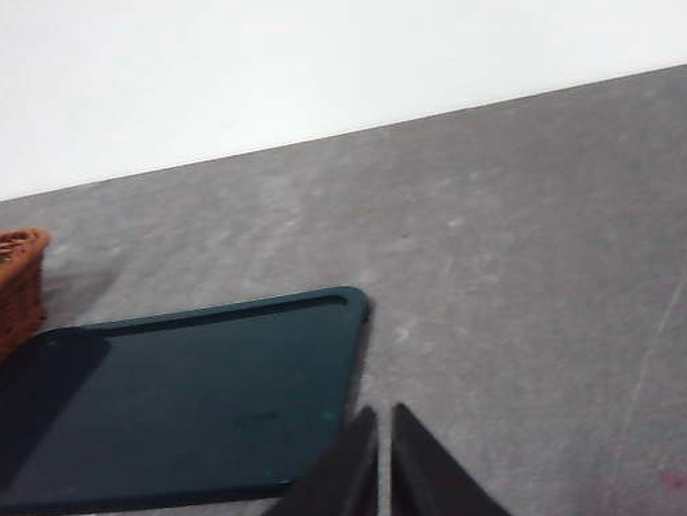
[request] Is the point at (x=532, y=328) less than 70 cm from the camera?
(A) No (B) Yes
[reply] (B)
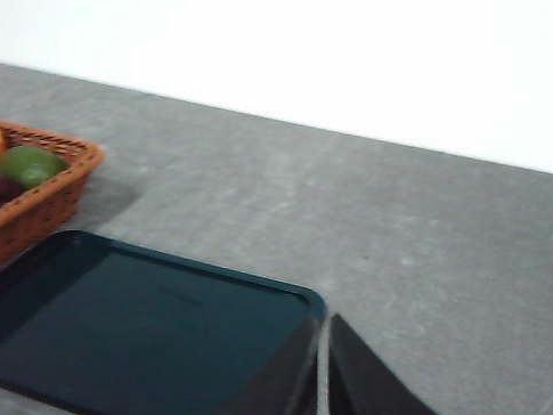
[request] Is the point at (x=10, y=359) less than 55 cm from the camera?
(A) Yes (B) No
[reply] (A)
